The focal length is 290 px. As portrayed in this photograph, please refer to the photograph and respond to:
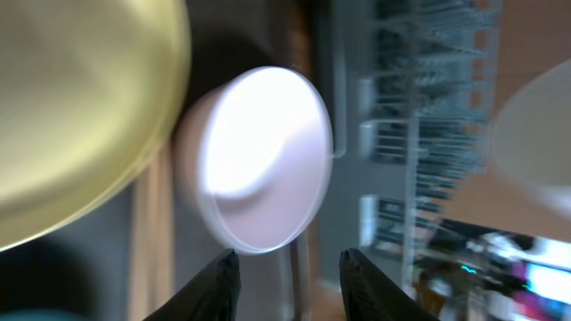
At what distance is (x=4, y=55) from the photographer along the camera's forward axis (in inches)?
4.78

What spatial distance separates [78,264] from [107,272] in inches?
0.65

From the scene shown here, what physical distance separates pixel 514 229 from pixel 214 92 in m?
0.865

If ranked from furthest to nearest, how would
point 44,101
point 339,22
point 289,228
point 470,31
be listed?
1. point 470,31
2. point 339,22
3. point 289,228
4. point 44,101

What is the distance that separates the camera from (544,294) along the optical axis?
2155 mm

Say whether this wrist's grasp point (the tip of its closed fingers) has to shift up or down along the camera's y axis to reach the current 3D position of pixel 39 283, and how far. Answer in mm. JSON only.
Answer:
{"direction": "down", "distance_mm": 26}

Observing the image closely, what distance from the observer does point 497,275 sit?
7.655 ft

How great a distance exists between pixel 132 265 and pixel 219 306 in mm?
128

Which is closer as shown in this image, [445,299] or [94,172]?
[94,172]

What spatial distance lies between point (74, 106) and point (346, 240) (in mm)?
257

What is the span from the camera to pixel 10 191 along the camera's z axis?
4.95 inches

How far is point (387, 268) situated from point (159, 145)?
9.33 inches

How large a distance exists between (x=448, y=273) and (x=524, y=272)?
535 millimetres

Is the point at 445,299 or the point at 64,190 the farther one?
the point at 445,299

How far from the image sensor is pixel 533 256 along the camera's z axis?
2.233 meters

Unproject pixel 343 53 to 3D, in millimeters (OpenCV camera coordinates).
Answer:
(50, -97, 260)

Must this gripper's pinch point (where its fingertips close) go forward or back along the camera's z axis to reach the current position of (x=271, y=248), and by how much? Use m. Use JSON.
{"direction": "forward", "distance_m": 0.096}

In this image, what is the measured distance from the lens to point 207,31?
7.61 inches

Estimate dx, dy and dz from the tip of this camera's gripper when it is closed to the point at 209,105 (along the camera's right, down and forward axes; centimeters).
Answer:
(-4.7, -6.7, 8.1)

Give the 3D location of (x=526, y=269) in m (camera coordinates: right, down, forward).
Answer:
(1.867, 0.850, 2.239)

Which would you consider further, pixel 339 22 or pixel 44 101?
pixel 339 22

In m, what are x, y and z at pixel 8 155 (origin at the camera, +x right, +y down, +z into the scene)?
(-0.122, -0.002, 0.125)

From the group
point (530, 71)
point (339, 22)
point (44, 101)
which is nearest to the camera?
point (44, 101)

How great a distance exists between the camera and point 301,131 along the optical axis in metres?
0.232

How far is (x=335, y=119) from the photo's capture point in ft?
0.913

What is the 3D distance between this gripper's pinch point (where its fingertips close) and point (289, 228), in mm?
118

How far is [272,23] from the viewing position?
0.780 ft
